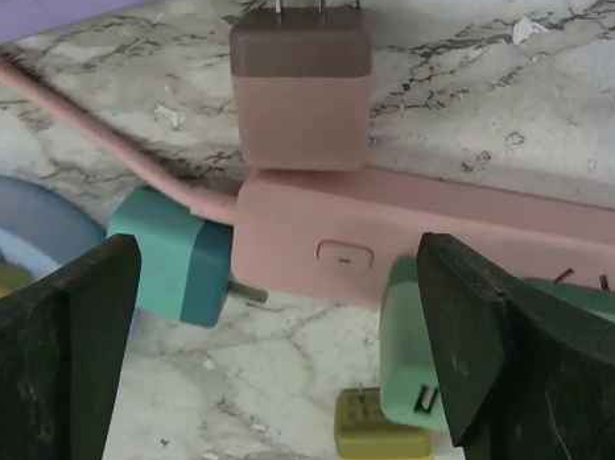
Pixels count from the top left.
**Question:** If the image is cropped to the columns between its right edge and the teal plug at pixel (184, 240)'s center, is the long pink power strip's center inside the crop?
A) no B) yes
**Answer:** B) yes

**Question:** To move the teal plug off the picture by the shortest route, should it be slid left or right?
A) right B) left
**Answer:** B) left

